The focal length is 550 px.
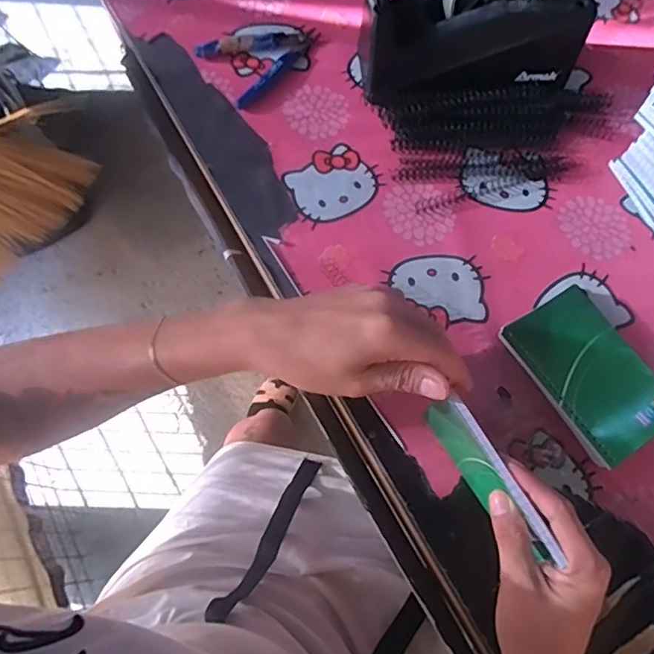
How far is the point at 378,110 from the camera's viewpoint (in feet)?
1.747

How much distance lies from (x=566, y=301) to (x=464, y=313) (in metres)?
0.083

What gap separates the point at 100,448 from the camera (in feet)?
4.402

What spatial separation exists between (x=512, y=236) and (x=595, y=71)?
23.3cm

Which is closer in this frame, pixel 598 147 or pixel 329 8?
pixel 598 147

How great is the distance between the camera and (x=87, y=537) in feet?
4.221

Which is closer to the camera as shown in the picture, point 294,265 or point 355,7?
point 294,265

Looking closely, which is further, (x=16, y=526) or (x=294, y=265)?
(x=16, y=526)

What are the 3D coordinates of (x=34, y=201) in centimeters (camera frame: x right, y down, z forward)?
(-67.6, -29.0, 135.4)

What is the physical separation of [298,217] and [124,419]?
1012 millimetres

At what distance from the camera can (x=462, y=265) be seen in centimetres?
47.9

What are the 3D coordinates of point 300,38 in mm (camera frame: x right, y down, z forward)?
(-25, -298, 585)

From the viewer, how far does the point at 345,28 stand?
597 millimetres

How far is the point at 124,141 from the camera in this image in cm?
155.9

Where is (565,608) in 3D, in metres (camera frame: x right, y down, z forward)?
(0.140, 0.165, 0.302)

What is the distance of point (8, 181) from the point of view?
4.188ft

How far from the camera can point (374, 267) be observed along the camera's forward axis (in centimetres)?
48.1

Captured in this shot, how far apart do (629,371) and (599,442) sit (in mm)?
65

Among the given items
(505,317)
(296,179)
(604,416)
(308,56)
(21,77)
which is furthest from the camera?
(21,77)

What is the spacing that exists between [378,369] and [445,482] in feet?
0.420

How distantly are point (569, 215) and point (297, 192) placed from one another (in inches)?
9.96

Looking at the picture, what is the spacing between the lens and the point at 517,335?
1.406 feet

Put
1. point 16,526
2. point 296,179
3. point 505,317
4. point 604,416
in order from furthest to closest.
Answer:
point 16,526 → point 296,179 → point 505,317 → point 604,416
